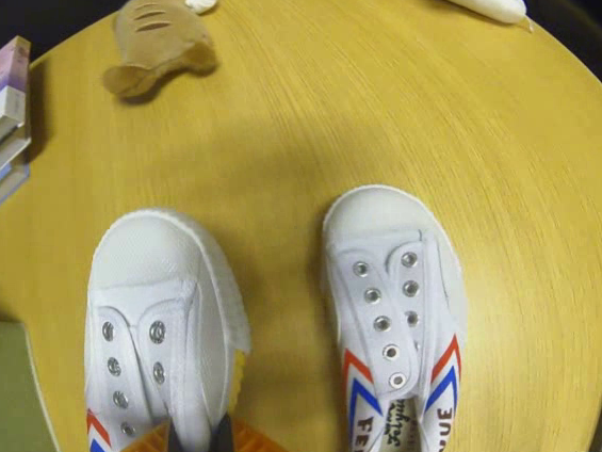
Which one is deeper in the image, pixel (493, 362) or the brown plush toy seen at (158, 37)?
=> brown plush toy seen at (158, 37)
Which one is deeper in the image, pixel (77, 281) or pixel (143, 451)?
=> pixel (77, 281)
Which one is deeper in the image, pixel (169, 128) or pixel (323, 367)?
=> pixel (169, 128)
Let me know whether pixel (350, 69) is farther from the camera than 40 centimetres. (Y/N)
=> N
What's the distance to the round wooden table seen at (365, 101) from the camera position (cm)?
=> 28.1
Can you tell how far pixel (177, 44) is from the camera (cm)?
=> 28.6
Length of the straight line joining the round wooden table seen at (365, 101) and the brown plush toy seen at (158, 37) (cm)?
=> 20.8
